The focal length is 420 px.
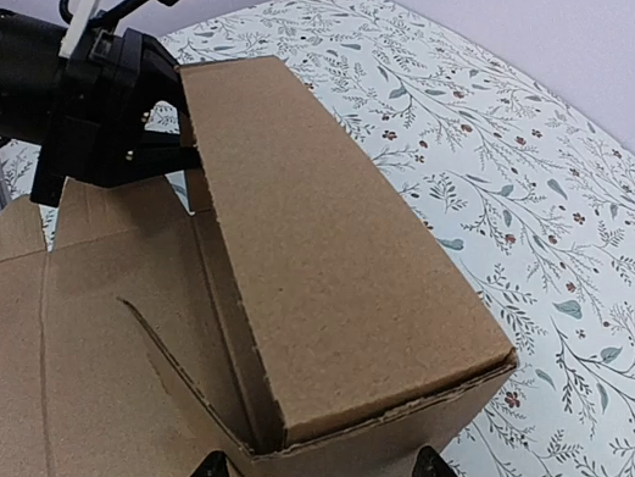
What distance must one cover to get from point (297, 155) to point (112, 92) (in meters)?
0.08

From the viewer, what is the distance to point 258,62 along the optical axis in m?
0.18

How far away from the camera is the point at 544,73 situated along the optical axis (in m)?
0.56

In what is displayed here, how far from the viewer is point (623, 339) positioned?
0.32m

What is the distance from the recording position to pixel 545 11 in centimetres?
50.0

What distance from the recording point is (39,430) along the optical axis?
0.14m

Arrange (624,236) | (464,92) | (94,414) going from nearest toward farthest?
(94,414), (624,236), (464,92)

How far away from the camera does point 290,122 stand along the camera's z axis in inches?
5.27

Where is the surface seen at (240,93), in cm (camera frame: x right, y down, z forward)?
(-2.9, -5.6, 15.2)

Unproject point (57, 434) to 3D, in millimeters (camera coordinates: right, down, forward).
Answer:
(-111, 82, 139)

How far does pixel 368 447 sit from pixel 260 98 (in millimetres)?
124

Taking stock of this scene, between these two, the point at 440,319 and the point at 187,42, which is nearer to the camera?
the point at 440,319

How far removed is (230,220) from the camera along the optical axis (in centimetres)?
9.2

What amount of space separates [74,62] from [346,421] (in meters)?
0.14

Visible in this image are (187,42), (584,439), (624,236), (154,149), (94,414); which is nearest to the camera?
(94,414)

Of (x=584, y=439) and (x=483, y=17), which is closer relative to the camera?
(x=584, y=439)

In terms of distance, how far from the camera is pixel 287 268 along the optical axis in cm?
8.2

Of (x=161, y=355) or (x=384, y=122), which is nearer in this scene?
(x=161, y=355)

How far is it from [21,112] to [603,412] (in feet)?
1.45

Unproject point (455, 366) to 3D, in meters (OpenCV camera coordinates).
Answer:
(0.025, 0.023, 0.069)

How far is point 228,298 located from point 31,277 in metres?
0.12

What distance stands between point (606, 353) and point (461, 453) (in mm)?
177

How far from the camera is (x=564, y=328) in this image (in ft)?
1.06
